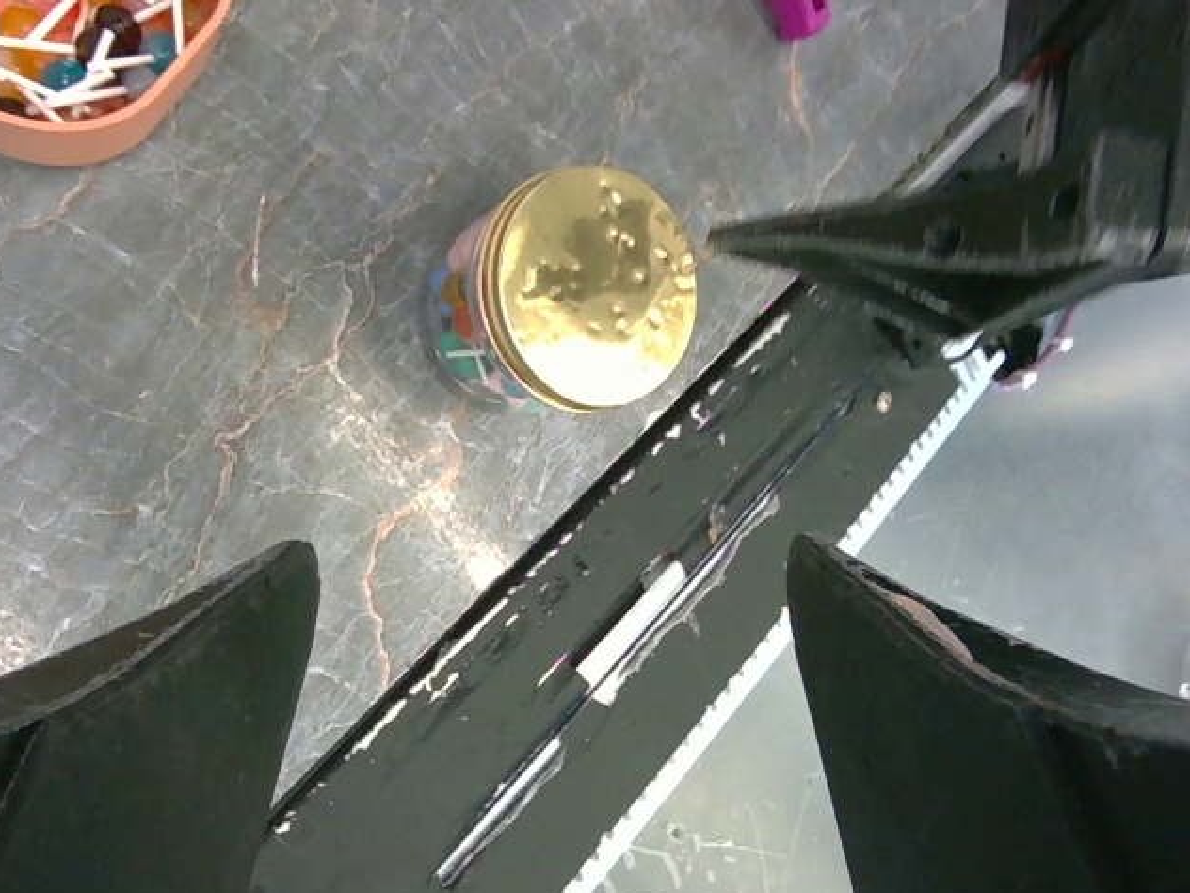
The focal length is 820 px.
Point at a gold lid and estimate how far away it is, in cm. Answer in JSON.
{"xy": [588, 262], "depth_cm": 27.3}
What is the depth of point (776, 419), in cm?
41.0
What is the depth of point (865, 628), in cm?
11.1
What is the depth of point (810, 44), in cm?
42.7
